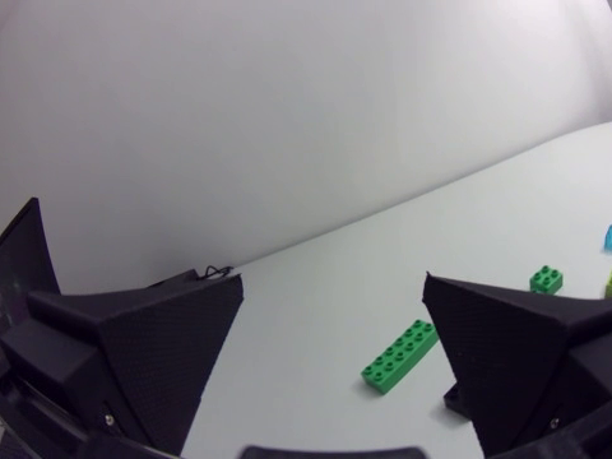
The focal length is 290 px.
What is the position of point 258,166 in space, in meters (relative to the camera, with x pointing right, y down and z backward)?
(-0.134, -0.172, -0.780)

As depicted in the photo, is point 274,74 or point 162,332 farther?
point 274,74

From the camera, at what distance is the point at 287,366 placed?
36.5cm

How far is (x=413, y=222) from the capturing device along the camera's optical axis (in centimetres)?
61.3

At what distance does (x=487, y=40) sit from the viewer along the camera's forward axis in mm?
588

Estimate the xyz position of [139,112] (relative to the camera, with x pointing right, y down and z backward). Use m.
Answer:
(-0.530, -0.349, -0.745)

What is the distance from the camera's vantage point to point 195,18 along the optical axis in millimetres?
637

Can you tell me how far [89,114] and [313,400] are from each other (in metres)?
1.07

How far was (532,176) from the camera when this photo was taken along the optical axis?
50.9cm

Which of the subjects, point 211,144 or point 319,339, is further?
point 211,144

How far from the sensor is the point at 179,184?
815mm

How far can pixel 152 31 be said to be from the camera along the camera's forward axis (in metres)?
0.65

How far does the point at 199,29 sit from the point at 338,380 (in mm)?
892

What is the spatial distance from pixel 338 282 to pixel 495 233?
29.4 cm

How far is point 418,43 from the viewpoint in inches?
24.56

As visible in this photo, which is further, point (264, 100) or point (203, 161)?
point (203, 161)

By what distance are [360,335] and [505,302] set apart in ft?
1.07
